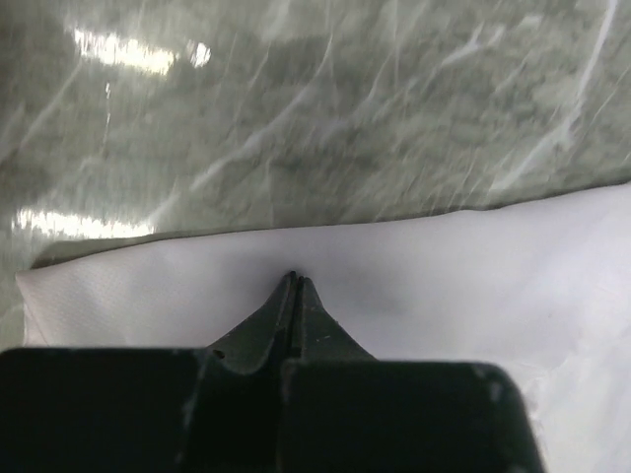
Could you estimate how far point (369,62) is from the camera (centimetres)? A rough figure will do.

About 13 centimetres

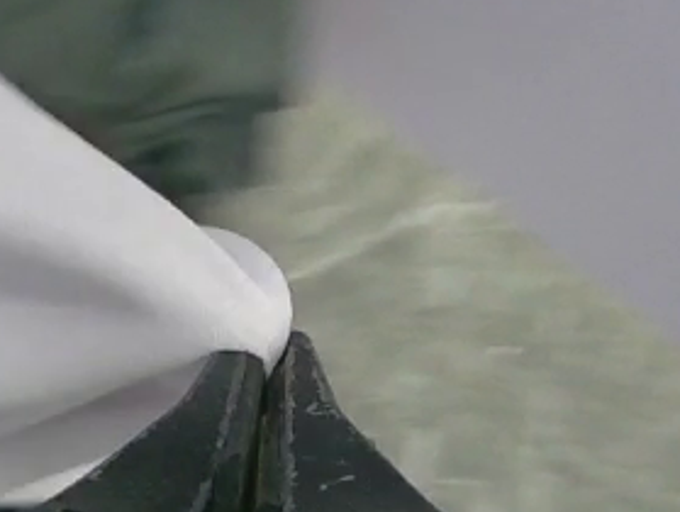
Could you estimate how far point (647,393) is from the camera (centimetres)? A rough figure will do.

About 72 centimetres

